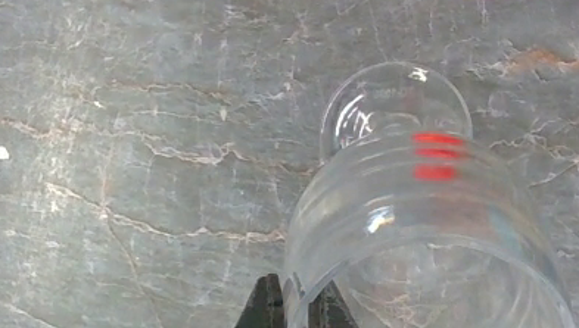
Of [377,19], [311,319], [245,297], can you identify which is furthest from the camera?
[245,297]

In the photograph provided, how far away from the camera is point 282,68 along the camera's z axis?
302mm

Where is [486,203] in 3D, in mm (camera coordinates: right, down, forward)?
(43, 9, 138)

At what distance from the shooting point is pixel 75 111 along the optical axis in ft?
1.02

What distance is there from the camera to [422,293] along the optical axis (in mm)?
162

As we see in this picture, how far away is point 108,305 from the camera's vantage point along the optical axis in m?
0.33

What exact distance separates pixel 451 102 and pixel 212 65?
0.11 meters

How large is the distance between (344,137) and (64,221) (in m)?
0.14

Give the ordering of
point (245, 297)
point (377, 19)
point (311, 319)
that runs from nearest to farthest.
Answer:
point (311, 319) < point (377, 19) < point (245, 297)

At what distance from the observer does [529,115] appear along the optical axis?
11.81 inches

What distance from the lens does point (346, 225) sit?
0.14m

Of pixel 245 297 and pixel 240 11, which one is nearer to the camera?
pixel 240 11

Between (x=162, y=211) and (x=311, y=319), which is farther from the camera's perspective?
(x=162, y=211)

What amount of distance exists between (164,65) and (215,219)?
7.8cm

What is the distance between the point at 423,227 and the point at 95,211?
8.95 inches

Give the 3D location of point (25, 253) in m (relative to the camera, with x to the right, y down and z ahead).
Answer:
(-0.134, 0.046, 0.323)

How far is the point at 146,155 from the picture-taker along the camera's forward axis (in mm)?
312

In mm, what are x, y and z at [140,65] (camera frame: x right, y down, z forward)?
(-69, -46, 305)

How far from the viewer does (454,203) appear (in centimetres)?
13.5

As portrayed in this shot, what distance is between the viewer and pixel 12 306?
0.33 meters

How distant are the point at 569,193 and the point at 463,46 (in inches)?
3.50

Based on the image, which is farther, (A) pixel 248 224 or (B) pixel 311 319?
(A) pixel 248 224

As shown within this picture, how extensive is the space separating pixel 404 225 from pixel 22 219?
24.8 centimetres
